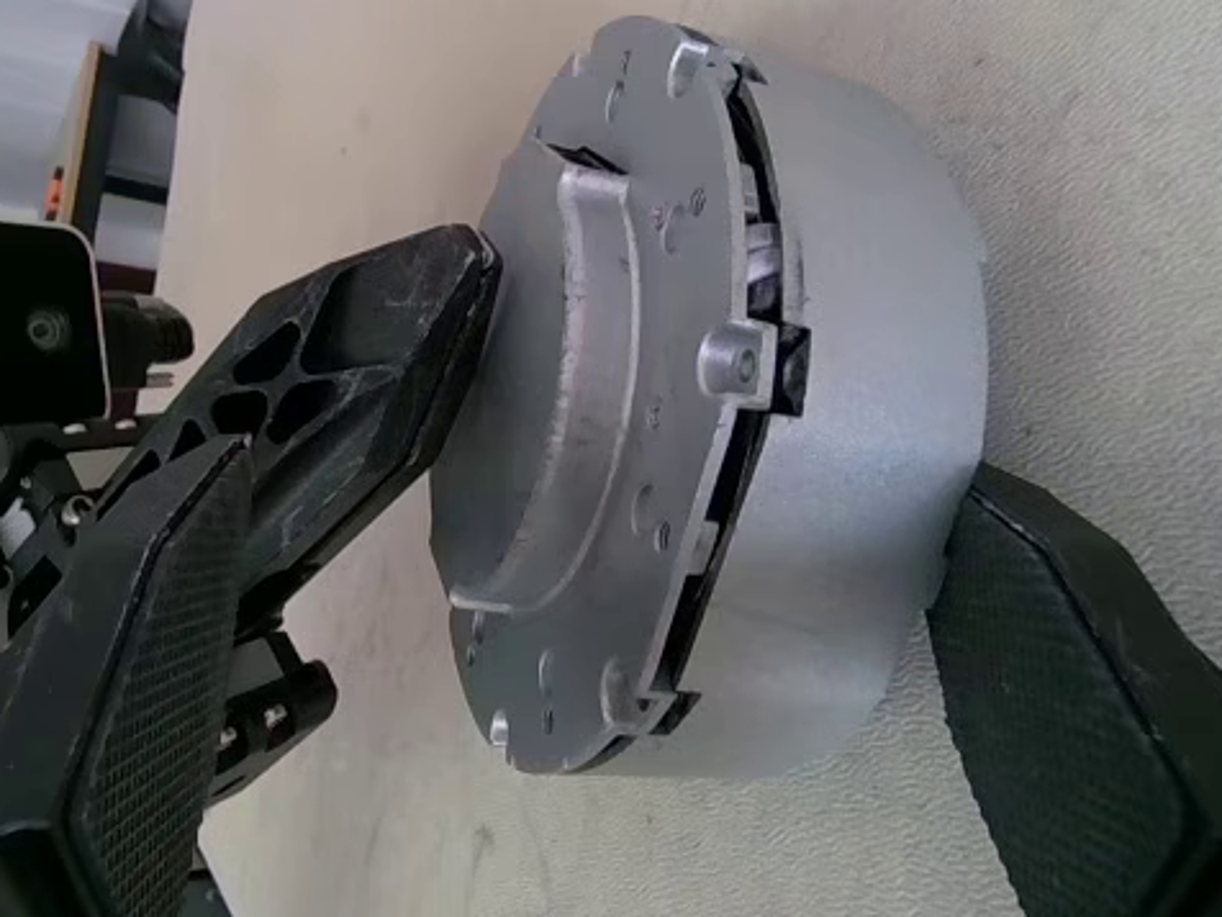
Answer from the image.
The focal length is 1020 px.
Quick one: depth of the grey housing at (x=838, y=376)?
I'd estimate 85 mm.

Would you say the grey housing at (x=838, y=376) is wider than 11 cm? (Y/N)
N

